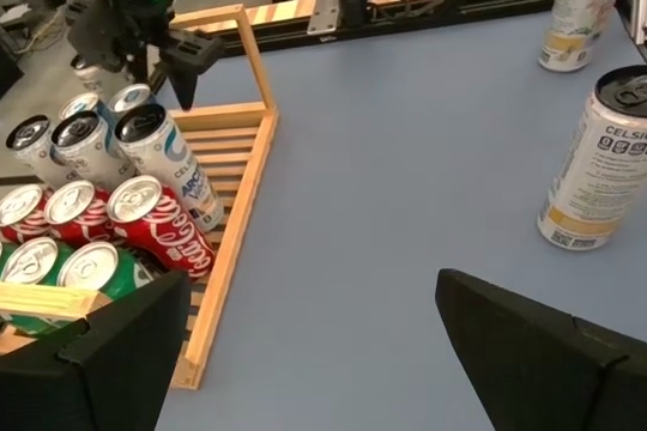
<question>Is the black-topped can at pixel <28, 143> on the left or right of the gripper as seen in the photo? Tell me briefly.</question>
<answer>From what I can see, left.</answer>
<question>Along the approach axis only, how far from the fingertips to the canned beverage at pixel <152, 144> in inches? Round it. Tell me briefly.</question>
<answer>Something like 10 in.</answer>
<question>How far ahead of the fingertips, along the approach axis, is the black-topped can at pixel <28, 143> in inches? Round it. Tell me briefly.</question>
<answer>Roughly 11 in.</answer>
